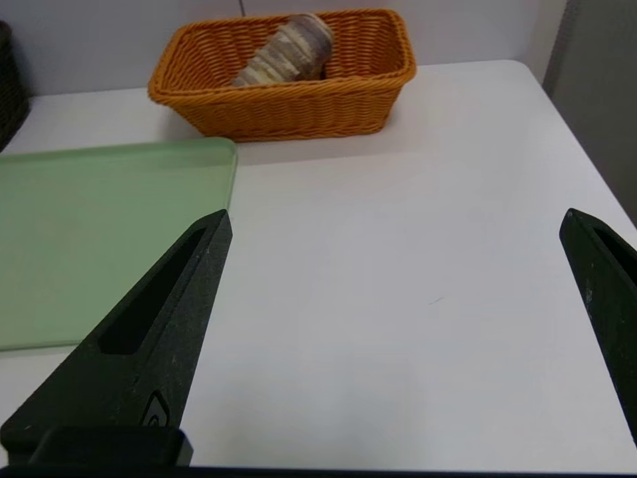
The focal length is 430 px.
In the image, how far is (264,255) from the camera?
421 mm

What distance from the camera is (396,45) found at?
517 mm

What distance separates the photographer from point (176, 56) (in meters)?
0.54

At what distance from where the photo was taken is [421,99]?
57.5 centimetres

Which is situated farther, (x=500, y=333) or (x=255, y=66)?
(x=255, y=66)

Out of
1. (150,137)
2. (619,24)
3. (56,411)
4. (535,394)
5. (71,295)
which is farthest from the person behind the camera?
(619,24)

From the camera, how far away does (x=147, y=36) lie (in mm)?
608

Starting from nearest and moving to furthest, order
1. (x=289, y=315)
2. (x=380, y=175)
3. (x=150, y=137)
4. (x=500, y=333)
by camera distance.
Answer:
(x=500, y=333), (x=289, y=315), (x=380, y=175), (x=150, y=137)

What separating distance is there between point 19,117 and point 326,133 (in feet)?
1.43

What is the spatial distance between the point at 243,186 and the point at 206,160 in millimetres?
69

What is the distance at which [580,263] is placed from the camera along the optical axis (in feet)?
0.34

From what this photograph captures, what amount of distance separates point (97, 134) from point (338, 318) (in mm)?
434

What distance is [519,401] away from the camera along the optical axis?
0.987 feet

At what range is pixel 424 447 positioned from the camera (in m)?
0.29

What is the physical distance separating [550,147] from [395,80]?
0.666 ft

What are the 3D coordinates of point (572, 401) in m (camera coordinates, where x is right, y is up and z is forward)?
(0.185, -0.119, 0.295)

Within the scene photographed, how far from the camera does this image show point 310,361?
34.4 cm

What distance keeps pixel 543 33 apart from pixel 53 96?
2.418 feet

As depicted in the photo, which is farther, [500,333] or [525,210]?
[525,210]

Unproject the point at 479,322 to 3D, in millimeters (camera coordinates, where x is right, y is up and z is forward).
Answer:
(134, -70, 347)

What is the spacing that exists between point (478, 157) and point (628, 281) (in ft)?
1.42

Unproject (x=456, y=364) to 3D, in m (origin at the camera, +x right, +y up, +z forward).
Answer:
(0.108, -0.098, 0.326)

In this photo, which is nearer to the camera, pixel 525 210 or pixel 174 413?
pixel 174 413
